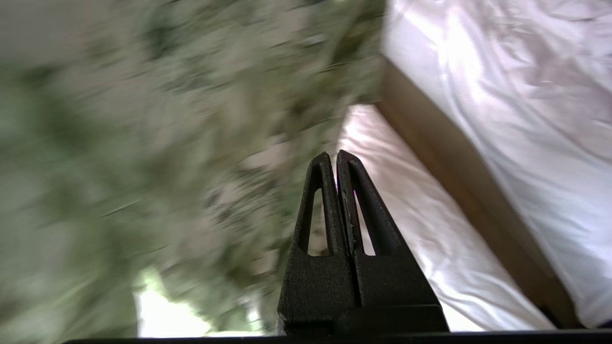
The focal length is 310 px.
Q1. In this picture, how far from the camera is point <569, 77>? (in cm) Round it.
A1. 107 cm

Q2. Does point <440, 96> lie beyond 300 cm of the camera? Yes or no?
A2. no

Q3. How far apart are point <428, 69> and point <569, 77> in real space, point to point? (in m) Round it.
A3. 0.51 m

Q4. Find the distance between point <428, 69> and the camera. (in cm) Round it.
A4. 138 cm

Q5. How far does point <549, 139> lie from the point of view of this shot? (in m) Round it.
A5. 0.99 m

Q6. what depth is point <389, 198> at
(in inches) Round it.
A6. 28 in

